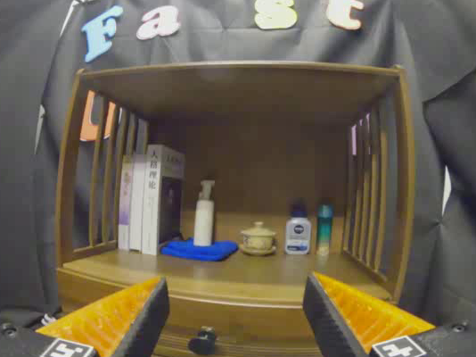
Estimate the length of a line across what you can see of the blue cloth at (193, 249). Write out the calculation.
Physical size ≈ 15.6 cm
Edge pixels: (163, 247), (234, 252)
Size in pixels = √((234 - 163)² + (252 - 247)²) = 71 px
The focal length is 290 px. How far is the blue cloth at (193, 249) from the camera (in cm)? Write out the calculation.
Depth = focal length · physical size / size in pixels = 290 · 15.6 / 71 = 63.7 cm
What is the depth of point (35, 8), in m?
0.927
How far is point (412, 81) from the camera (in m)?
0.940
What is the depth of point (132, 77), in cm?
45.6
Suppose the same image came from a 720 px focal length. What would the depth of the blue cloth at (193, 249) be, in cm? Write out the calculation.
Depth = focal length · physical size / size in pixels = 720 · 15.6 / 71 = 158.2 cm
